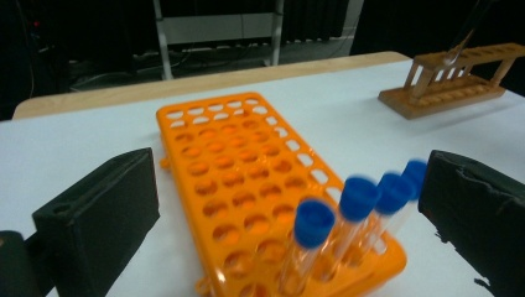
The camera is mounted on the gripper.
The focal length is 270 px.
Operator: will need to grip the blue cap at pixel (313, 217), how wide is it
Robot: about 1.4cm
Operator: What's the z-distance of the blue cap at pixel (313, 217) from the camera?
Robot: about 11.1cm
Operator: how long is the thing, the blue cap at pixel (313, 217)
Robot: about 2.1cm
Operator: Find the depth of the wooden rack at pixel (447, 89).
Robot: about 45.7cm
Operator: Report the point-to-point distance between the blue cap at pixel (313, 217) and the orange rack at pixel (248, 170).
Robot: about 12.0cm
